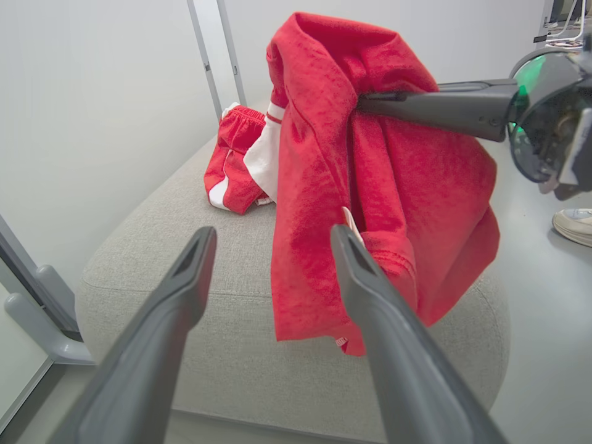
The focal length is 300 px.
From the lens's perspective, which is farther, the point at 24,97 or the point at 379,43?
the point at 24,97

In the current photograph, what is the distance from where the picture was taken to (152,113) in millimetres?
956

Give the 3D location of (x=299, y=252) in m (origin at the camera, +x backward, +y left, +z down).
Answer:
(-0.178, -0.002, 0.018)

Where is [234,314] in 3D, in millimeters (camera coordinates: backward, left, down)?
(-323, 66, 99)

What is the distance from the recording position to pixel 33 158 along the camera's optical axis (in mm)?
581

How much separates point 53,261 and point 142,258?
412 millimetres

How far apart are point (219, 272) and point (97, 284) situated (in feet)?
0.600

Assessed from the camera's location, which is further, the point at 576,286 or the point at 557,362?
the point at 576,286

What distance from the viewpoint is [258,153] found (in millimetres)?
251

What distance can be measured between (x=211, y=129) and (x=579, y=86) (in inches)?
54.43

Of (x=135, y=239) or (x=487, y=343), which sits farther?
(x=135, y=239)

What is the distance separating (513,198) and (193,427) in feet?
3.348

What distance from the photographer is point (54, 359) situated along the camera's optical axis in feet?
2.004

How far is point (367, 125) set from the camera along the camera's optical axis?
17.9 cm

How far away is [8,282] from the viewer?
0.533 meters

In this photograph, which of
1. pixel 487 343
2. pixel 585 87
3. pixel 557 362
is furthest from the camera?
pixel 557 362

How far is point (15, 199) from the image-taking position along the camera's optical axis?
1.789 ft

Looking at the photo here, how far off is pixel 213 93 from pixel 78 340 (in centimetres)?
113.3

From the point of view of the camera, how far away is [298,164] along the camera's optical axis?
16.8 centimetres

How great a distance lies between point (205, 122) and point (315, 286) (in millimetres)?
1282

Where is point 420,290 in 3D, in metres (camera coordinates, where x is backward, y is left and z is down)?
(-0.185, -0.075, 0.041)

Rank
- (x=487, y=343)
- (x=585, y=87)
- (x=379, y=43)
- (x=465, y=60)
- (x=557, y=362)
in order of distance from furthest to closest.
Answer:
(x=465, y=60)
(x=557, y=362)
(x=487, y=343)
(x=379, y=43)
(x=585, y=87)

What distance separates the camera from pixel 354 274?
8.0cm
